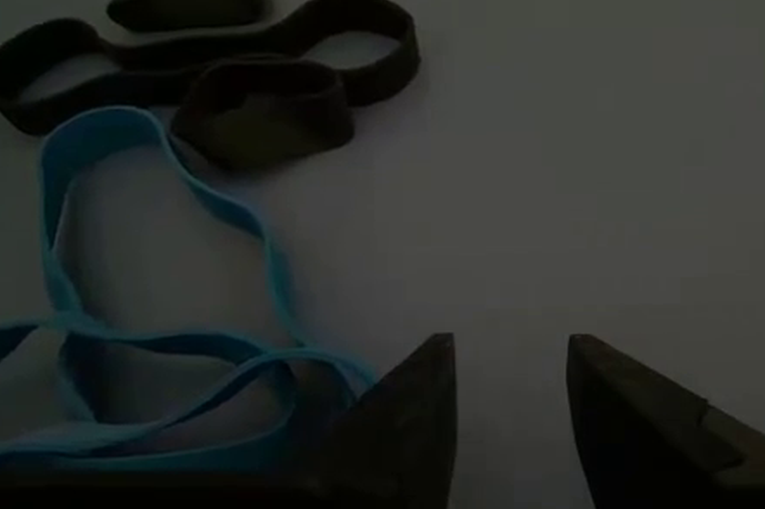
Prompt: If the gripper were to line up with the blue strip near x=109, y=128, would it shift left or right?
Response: left

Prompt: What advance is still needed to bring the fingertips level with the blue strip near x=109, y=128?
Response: ~3.4 in

